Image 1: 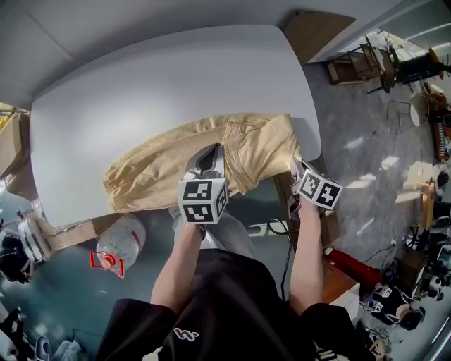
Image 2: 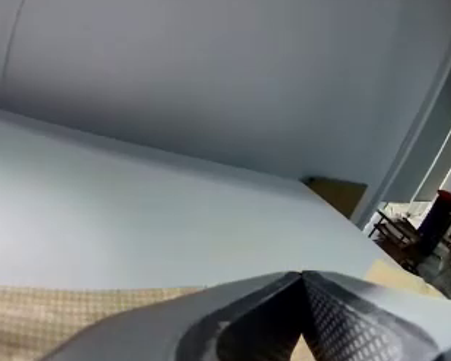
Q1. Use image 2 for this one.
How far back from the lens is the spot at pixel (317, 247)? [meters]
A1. 0.371

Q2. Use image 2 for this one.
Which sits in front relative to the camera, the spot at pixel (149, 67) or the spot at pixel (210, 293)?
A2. spot at pixel (210, 293)

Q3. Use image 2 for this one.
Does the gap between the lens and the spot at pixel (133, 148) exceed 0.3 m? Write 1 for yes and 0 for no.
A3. 1

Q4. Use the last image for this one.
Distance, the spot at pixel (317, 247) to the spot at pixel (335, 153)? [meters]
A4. 0.719

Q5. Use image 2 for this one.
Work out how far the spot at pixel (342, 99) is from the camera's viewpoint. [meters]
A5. 0.786

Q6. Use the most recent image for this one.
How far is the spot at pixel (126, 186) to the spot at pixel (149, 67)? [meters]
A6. 0.325

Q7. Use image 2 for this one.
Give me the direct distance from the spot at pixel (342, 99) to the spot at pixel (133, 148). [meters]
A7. 0.781

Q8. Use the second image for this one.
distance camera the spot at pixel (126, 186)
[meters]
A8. 0.370

